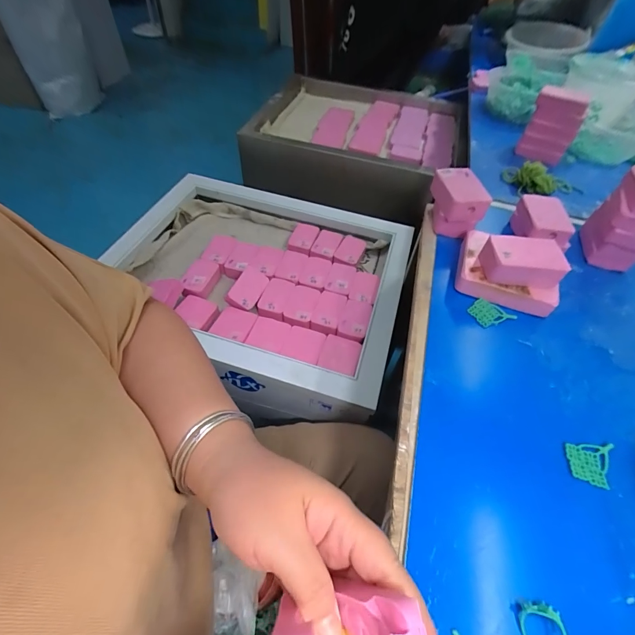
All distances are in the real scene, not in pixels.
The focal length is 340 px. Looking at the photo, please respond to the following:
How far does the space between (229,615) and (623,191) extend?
0.567m

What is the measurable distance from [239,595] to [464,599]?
17.2cm

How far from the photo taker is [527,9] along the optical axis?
86.1cm

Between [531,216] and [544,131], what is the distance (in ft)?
0.804

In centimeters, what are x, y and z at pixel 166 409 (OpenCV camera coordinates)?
(-10.4, 6.3, 23.2)

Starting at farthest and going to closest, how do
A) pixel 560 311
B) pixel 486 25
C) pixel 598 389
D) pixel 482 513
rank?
pixel 486 25
pixel 560 311
pixel 598 389
pixel 482 513

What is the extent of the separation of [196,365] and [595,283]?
0.438 m

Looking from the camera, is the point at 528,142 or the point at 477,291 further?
the point at 528,142

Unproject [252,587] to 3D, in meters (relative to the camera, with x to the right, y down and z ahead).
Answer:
(-0.054, 0.226, 0.283)

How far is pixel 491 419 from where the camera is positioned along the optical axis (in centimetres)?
27.8

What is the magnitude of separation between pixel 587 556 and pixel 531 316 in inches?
8.13

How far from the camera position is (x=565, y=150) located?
1.777 feet

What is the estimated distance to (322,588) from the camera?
0.153 metres

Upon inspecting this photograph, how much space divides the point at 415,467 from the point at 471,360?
0.116 m

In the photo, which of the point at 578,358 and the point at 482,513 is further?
the point at 578,358

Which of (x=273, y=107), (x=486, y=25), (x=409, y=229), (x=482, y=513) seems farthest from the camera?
(x=486, y=25)

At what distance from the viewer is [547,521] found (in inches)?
9.41

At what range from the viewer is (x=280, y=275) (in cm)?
59.5

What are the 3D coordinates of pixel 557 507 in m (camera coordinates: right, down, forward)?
(0.173, 0.138, 0.244)

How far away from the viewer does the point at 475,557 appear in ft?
0.730

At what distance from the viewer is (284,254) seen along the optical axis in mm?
627

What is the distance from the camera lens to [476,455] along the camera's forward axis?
0.262 meters

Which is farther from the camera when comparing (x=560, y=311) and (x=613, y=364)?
(x=560, y=311)
